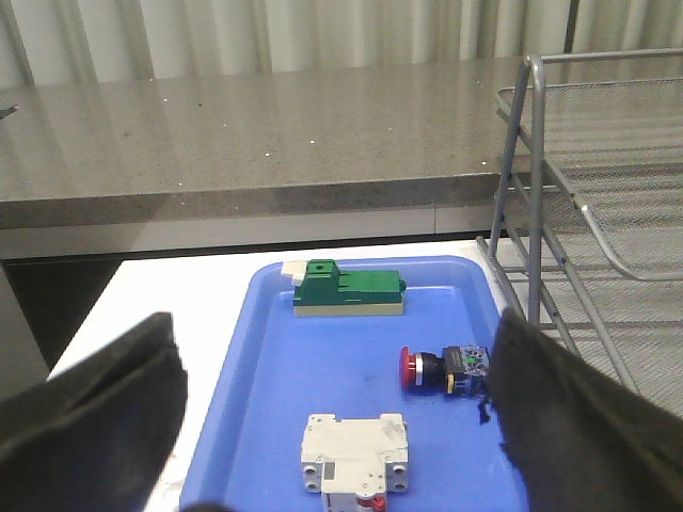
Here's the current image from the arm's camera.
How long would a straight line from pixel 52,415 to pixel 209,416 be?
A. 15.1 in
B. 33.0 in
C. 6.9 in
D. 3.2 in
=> A. 15.1 in
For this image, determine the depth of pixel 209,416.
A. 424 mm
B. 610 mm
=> A. 424 mm
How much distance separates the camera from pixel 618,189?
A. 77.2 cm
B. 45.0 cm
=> B. 45.0 cm
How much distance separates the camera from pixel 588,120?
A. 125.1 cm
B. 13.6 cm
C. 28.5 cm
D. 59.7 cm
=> D. 59.7 cm
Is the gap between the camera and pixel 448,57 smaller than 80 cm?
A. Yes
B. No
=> B. No
